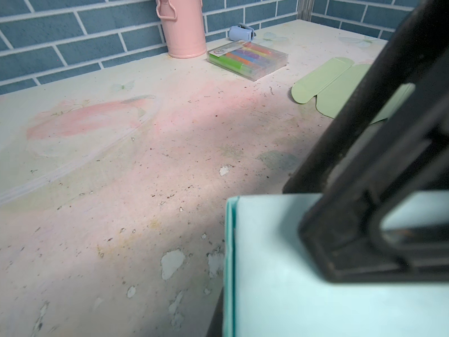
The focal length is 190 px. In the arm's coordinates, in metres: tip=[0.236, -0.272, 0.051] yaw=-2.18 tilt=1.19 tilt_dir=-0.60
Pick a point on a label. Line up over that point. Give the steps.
Label: pixel (229, 49)
Where the gripper would land: (235, 313)
Gap right in the image ≈ -0.011 m
Gap up in the image ≈ 0.444 m
Image right, in the arm's axes = (cos(yaw), sin(yaw)) = (cos(-2.18), sin(-2.18)) = (-0.572, -0.820)
Image up, in the arm's axes = (-sin(yaw), cos(yaw)) = (0.820, -0.572)
Move = gap right × image right + gap up × image up = -0.011 × (-0.572, -0.820) + 0.444 × (0.820, -0.572) = (0.370, -0.245) m
New position = tip + move = (0.236, -0.272) + (0.370, -0.245) = (0.606, -0.517) m
Distance to move = √(0.370² + (-0.245)²) = 0.444 m
Already lined up (within 0.02 m)? 0.444 ≥ 0.02, so no
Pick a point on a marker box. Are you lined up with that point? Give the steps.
Marker box: pixel (246, 59)
Where the gripper would land: (235, 313)
Gap right in the image ≈ 0.025 m
Gap up in the image ≈ 0.393 m
Image right, in the arm's axes = (cos(yaw), sin(yaw)) = (cos(-2.18), sin(-2.18)) = (-0.572, -0.820)
Image up, in the arm's axes = (-sin(yaw), cos(yaw)) = (0.820, -0.572)
Move = gap right × image right + gap up × image up = 0.025 × (-0.572, -0.820) + 0.393 × (0.820, -0.572) = (0.308, -0.245) m
New position = tip + move = (0.236, -0.272) + (0.308, -0.245) = (0.544, -0.517) m
Distance to move = √(0.308² + (-0.245)²) = 0.394 m
Lined up (within 0.02 m)? 0.394 ≥ 0.02, so no
